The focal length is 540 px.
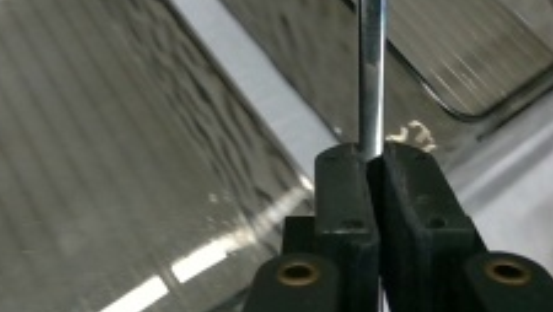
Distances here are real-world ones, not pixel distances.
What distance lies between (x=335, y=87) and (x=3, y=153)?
142 mm

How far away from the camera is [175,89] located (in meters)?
0.226

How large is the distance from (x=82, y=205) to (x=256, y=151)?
0.089 meters

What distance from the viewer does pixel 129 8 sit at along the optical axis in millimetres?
232

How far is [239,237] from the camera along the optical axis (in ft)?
0.737

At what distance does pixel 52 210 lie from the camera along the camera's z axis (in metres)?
0.223

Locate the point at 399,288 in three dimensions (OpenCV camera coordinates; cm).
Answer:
(1.9, 2.1, 8.3)

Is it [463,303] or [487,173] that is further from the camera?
[487,173]

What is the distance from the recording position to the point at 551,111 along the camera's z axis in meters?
0.278

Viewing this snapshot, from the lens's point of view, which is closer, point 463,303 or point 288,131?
point 463,303

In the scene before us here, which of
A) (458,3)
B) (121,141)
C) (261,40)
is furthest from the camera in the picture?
(458,3)

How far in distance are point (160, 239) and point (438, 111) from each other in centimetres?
12.1

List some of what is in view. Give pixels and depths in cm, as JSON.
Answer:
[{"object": "metal chopstick", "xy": [372, 1], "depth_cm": 8.7}]

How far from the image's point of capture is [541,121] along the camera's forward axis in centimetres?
27.4

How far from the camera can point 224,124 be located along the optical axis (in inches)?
7.57

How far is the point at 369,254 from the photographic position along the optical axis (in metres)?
0.073

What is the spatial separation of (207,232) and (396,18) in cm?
16.2

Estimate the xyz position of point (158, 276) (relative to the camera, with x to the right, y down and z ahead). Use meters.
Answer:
(-0.045, 0.047, 0.214)
